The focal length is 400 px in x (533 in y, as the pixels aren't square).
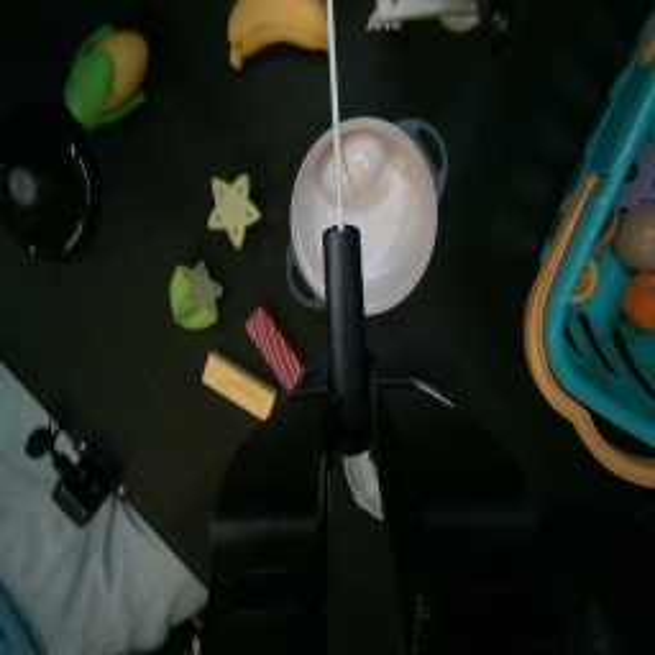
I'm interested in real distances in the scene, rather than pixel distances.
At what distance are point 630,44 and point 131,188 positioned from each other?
442 millimetres

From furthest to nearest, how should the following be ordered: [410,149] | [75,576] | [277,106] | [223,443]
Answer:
[75,576]
[223,443]
[277,106]
[410,149]

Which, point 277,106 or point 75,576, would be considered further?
point 75,576

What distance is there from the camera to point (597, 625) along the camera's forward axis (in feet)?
1.203

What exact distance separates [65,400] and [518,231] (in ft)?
1.619

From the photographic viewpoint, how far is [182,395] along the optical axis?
1.414 ft

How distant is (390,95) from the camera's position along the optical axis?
343 millimetres

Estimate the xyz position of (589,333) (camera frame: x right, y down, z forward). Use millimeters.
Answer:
(224, 3, 340)

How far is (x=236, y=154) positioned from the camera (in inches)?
14.51

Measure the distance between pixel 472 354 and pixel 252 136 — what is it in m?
0.256

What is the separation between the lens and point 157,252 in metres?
0.399

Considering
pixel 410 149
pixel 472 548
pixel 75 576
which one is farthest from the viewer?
pixel 75 576

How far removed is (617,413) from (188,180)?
0.374m

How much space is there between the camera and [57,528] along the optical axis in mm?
626

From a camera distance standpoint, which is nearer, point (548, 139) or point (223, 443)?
point (548, 139)

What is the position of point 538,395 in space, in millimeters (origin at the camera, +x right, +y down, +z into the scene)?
(204, 48, 385)

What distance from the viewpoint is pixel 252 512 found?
73 mm

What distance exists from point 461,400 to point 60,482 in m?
0.422

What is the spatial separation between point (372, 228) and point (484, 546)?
0.312 meters

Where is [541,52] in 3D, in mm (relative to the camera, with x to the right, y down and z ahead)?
(174, -169, 324)

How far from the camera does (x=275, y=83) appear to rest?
0.351 meters

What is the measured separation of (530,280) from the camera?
0.363m
